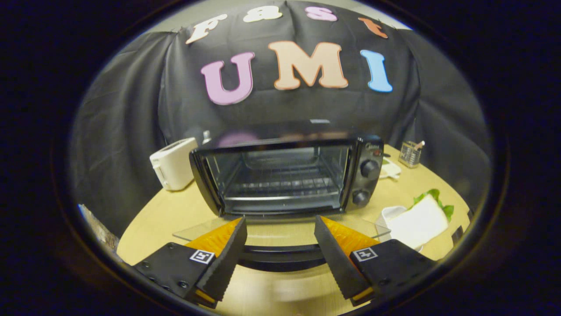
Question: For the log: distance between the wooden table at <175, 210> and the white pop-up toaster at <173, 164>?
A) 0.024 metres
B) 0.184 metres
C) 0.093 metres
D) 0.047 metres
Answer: B) 0.184 metres

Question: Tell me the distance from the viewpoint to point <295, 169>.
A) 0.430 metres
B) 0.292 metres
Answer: A) 0.430 metres

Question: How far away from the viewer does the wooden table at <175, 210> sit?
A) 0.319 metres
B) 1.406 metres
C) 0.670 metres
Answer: A) 0.319 metres

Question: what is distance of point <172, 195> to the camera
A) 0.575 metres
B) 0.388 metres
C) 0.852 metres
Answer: B) 0.388 metres

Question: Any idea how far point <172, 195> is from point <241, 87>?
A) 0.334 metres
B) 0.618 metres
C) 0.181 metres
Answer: B) 0.618 metres

